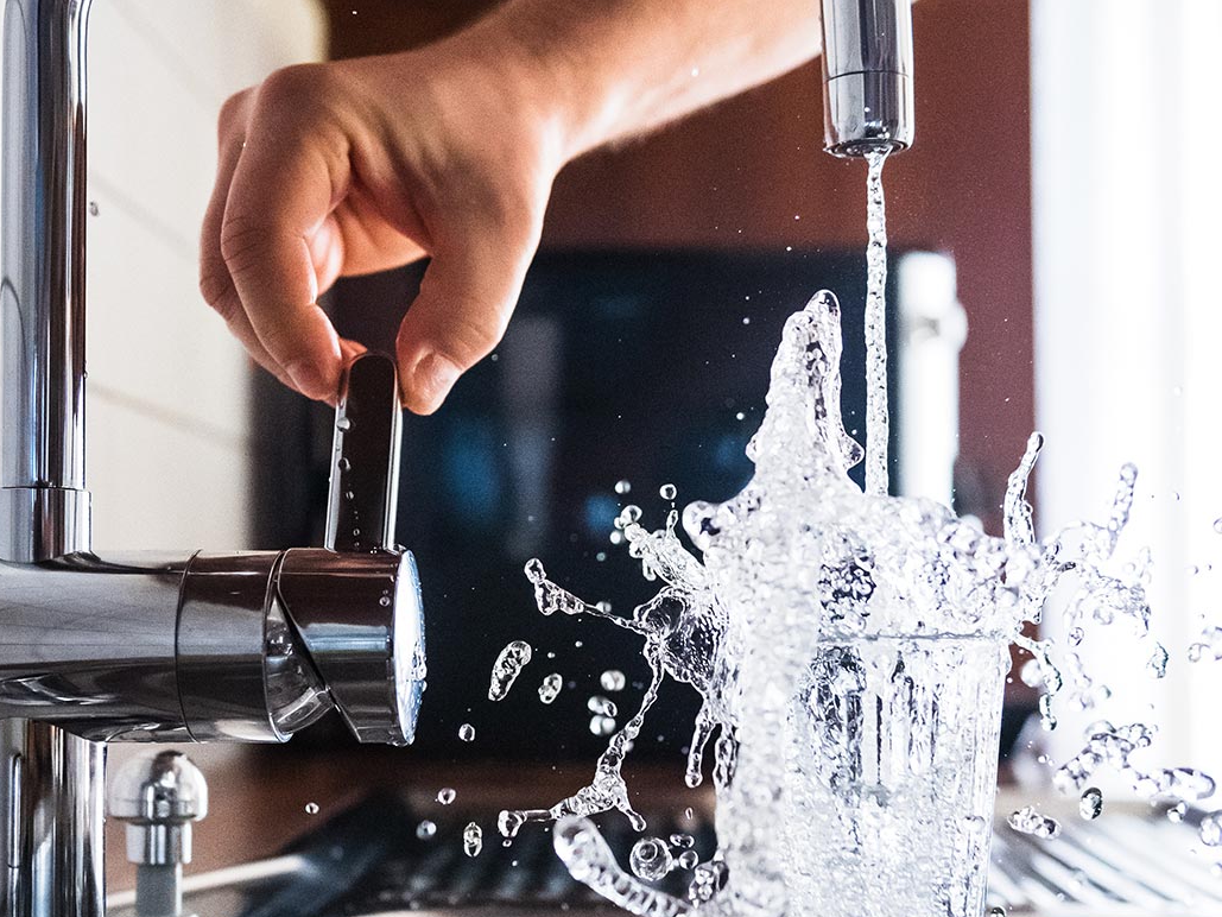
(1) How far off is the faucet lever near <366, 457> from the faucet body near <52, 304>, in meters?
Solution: 0.086 metres
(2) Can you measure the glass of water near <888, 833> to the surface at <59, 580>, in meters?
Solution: 0.215 metres
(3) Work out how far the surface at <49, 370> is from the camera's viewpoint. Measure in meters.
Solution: 0.653 metres
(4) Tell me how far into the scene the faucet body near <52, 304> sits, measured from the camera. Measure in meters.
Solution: 0.655 metres
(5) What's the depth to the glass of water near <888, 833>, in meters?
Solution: 0.668 metres
